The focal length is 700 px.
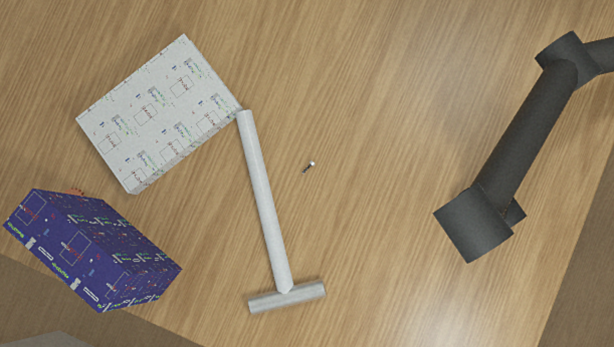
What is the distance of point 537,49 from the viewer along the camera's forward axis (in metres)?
1.012

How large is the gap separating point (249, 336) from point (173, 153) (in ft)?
0.947

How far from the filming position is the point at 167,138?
3.395 feet

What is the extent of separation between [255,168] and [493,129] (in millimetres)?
350

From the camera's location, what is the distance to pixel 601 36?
1.002m

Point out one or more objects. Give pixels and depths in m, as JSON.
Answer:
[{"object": "book", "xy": [159, 114], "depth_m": 1.040}, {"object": "box", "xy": [91, 249], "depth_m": 0.852}, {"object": "hammer", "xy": [271, 232], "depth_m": 1.010}]

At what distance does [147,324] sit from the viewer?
1866 millimetres

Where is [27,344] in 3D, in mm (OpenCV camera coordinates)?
(-666, 408, 1692)

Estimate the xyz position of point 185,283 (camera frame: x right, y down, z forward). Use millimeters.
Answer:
(-180, 163, 1045)

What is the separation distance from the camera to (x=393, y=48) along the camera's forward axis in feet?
3.414

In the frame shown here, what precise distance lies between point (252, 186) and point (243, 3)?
0.942 ft

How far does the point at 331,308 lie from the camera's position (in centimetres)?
101.3

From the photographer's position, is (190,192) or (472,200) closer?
(472,200)

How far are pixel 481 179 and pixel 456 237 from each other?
73 mm

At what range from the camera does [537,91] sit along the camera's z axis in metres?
0.811

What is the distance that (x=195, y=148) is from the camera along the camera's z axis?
1064mm
